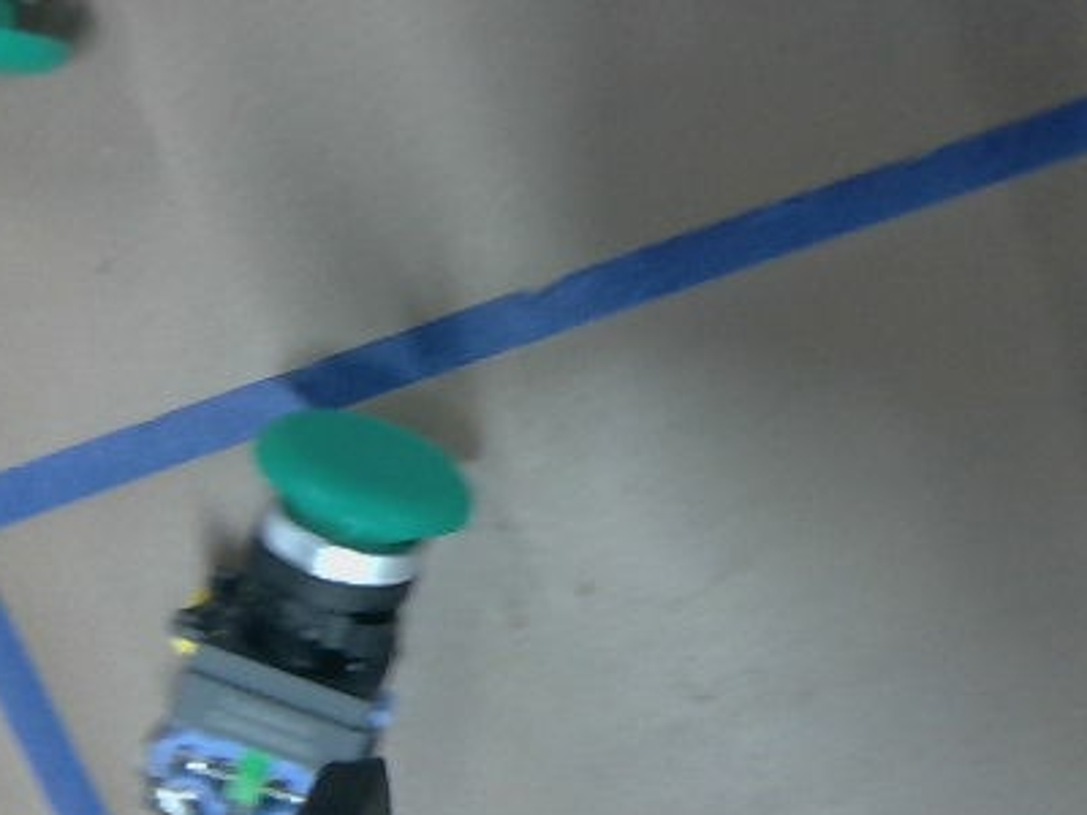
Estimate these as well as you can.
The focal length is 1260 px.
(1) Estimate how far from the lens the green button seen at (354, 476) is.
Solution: ~209 millimetres
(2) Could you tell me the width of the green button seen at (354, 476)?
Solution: ~37 millimetres
